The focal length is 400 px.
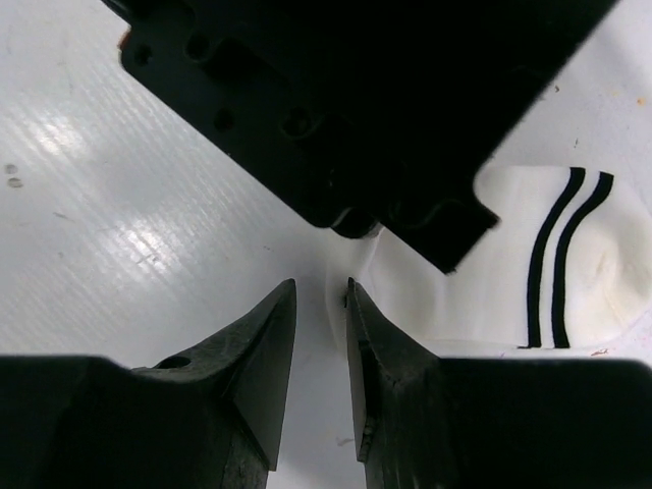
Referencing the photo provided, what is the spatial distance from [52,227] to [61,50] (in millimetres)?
66

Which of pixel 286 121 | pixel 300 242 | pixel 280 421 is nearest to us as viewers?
pixel 286 121

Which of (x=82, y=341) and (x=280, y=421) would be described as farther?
(x=82, y=341)

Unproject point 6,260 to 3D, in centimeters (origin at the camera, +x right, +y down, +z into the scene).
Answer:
(-12.1, 0.7, 14.6)

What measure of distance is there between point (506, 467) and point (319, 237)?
13.7 centimetres

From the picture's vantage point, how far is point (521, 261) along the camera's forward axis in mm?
178

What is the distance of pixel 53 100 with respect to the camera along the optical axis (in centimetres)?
14.7

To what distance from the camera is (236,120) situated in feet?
0.216

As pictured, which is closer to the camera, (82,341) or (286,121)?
(286,121)

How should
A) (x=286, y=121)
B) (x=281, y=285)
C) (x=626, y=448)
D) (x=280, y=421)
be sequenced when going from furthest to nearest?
1. (x=281, y=285)
2. (x=280, y=421)
3. (x=286, y=121)
4. (x=626, y=448)

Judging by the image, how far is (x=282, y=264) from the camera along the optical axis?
6.38 inches

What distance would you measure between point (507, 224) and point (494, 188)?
0.017 metres

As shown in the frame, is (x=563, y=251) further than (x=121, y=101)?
Yes

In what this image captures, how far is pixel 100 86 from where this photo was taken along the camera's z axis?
149 mm

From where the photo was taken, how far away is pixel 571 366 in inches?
1.35

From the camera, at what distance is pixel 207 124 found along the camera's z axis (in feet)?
0.224

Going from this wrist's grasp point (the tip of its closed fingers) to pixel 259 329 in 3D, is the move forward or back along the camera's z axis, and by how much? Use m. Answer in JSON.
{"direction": "back", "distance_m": 0.053}

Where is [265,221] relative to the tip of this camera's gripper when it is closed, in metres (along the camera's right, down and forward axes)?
(-0.022, -0.027, 0.011)

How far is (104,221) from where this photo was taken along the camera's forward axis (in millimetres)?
151

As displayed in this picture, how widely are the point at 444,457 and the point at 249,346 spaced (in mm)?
60

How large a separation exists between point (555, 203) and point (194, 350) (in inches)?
6.53

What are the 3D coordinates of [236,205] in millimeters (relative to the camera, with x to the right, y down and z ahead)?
(-39, -15, 158)

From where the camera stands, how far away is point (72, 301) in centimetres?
15.0

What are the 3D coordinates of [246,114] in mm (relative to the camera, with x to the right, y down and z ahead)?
(-14, -21, 65)

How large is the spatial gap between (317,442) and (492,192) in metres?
0.131

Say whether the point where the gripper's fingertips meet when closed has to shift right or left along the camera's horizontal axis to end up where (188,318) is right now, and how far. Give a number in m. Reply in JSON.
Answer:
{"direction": "left", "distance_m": 0.052}

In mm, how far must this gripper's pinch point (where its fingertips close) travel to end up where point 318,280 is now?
15
